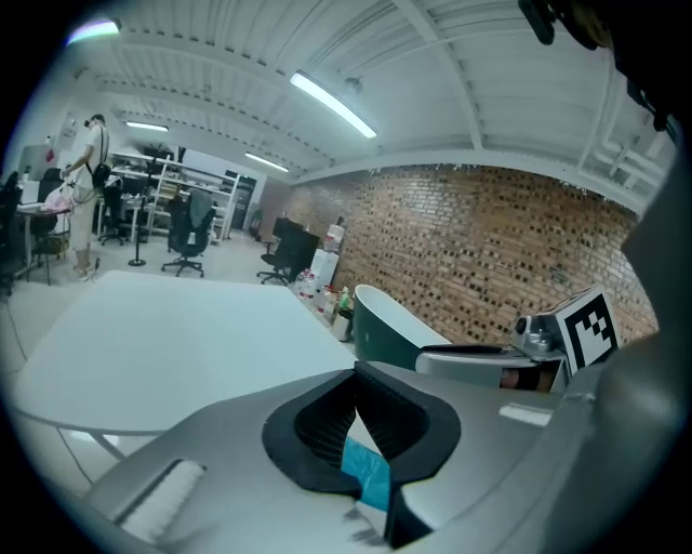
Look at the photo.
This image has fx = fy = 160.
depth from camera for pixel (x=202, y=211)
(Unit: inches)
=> 58.5 inches.
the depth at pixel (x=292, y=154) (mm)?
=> 3189 millimeters.
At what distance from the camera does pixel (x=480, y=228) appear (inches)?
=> 49.5 inches.
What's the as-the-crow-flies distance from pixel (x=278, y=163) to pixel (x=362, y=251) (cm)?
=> 325.4 centimeters.
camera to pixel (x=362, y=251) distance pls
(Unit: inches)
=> 90.7 inches.
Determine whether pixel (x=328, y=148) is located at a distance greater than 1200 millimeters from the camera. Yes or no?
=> Yes.
